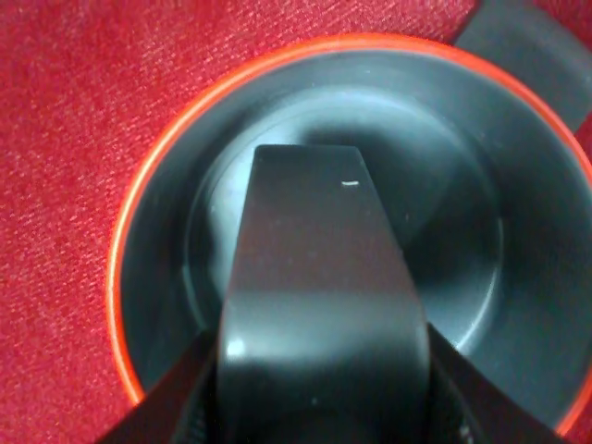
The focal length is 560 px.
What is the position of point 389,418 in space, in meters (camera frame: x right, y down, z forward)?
(0.016, 0.033, 0.094)

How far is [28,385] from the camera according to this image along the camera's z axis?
9.57 inches

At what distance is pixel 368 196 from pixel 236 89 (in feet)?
0.164

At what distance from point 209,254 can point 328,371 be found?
0.141 metres

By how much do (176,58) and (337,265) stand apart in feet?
0.497

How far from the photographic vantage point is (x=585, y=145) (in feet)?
0.752

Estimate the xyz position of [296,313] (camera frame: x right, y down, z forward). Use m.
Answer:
(0.000, 0.015, 0.092)

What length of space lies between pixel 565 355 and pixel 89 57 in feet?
0.665

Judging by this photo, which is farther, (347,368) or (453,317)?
(453,317)

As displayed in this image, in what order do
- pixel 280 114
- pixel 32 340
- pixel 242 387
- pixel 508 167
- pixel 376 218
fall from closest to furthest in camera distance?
pixel 242 387, pixel 376 218, pixel 508 167, pixel 280 114, pixel 32 340

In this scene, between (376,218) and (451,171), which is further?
(451,171)

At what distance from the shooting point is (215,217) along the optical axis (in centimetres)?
22.5

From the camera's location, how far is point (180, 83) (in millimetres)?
225

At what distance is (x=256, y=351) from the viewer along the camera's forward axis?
90mm

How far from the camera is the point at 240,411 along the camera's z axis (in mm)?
91

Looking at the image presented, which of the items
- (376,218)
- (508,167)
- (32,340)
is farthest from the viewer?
(32,340)

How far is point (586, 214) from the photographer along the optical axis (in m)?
0.162

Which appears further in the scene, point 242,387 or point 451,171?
point 451,171

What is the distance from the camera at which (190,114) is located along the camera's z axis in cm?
15.3

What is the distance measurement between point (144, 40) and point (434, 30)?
114 millimetres

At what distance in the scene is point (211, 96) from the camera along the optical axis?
0.152m

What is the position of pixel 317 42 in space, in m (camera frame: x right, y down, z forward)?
(0.006, -0.046, 0.147)

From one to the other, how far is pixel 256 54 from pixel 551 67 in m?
0.111
